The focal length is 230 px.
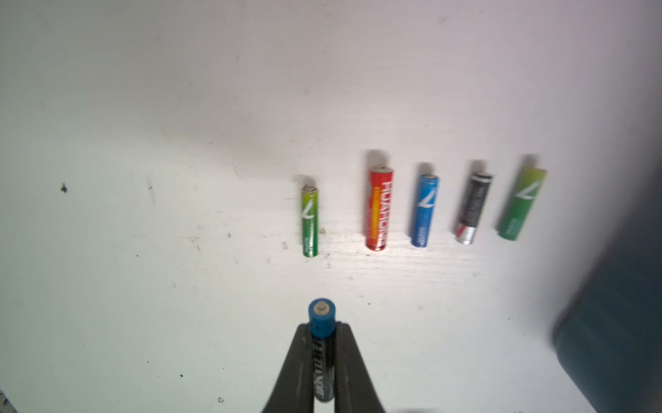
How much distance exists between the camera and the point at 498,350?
0.195 metres

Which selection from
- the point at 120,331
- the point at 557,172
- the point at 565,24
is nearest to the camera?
the point at 565,24

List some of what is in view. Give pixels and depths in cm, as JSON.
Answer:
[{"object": "blue-capped black battery", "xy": [322, 314], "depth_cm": 8.3}]

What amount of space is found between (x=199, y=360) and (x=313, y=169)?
0.187 meters

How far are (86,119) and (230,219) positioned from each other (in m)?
0.090

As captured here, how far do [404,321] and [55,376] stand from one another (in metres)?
0.308

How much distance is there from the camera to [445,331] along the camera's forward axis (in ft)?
0.613

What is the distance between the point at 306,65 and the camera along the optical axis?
11.8 cm

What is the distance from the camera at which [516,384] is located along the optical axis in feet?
0.696

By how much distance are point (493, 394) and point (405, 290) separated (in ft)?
0.501

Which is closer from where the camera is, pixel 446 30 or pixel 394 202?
pixel 446 30

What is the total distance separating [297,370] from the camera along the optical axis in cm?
6.8

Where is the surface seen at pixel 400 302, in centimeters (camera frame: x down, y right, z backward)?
(7.0, 5.5, -17.5)

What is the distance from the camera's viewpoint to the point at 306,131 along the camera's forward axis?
13.0 cm

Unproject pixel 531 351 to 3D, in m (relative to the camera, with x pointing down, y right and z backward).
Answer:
(0.117, 0.171, -0.195)

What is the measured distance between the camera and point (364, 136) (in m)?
0.131

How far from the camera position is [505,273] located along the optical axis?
6.53 inches

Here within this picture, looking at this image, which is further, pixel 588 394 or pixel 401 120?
pixel 588 394
